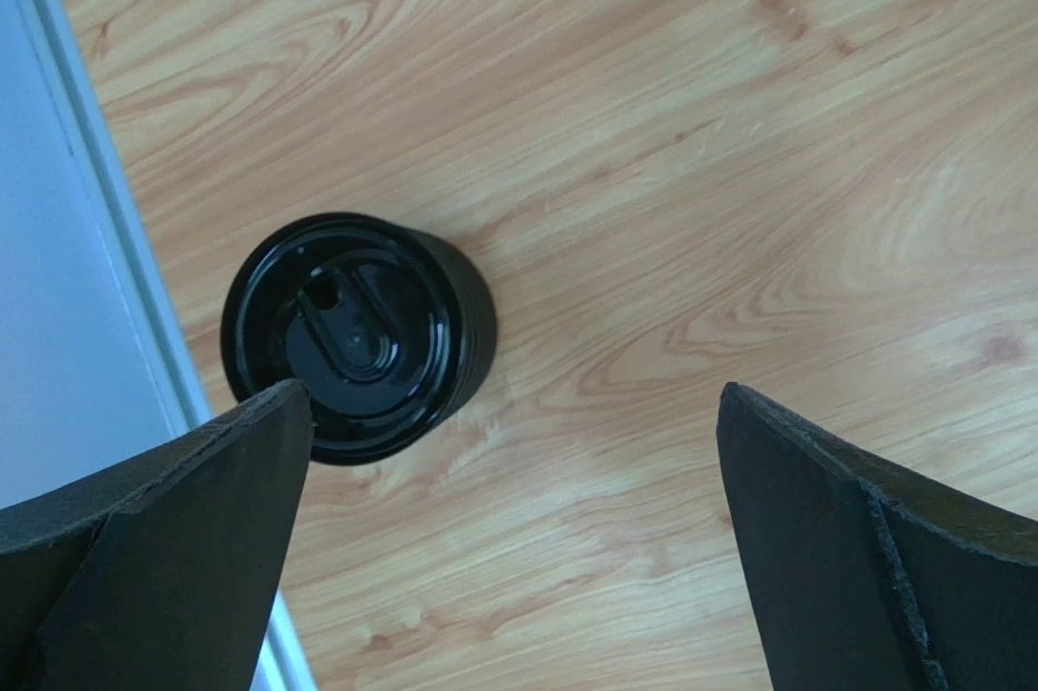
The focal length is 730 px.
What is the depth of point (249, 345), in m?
0.263
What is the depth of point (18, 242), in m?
0.380
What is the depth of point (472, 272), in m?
0.309
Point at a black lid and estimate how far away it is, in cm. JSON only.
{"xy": [345, 320], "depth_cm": 27.2}
